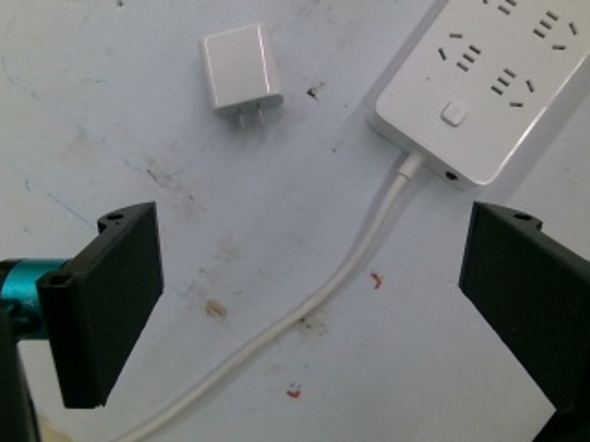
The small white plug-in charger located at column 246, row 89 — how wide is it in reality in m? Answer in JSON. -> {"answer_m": 0.043}
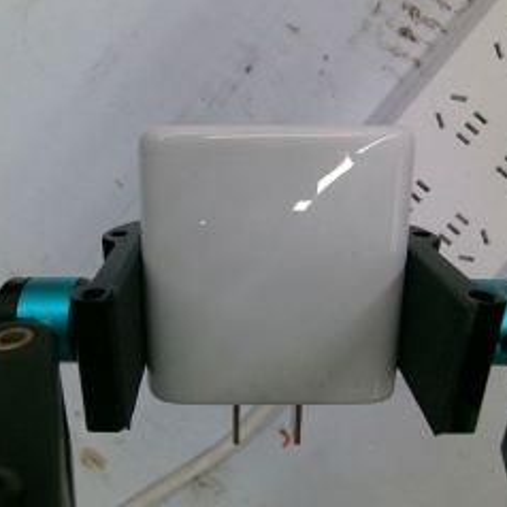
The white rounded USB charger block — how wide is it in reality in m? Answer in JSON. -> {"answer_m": 0.049}
